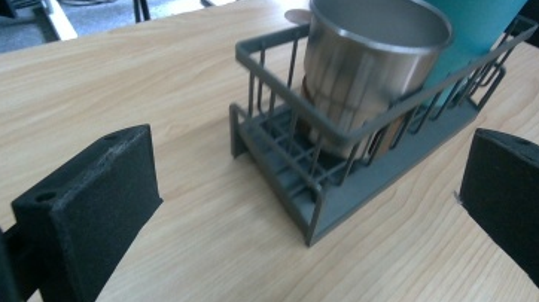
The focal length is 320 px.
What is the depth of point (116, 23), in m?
1.544
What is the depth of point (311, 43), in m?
0.173
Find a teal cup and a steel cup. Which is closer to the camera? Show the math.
Teal cup: pixel (477, 2), depth ≈ 18.9 cm
Steel cup: pixel (368, 63), depth ≈ 15.2 cm
Comparison: 15.2 < 18.9
Closer: steel cup
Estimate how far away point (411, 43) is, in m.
0.201
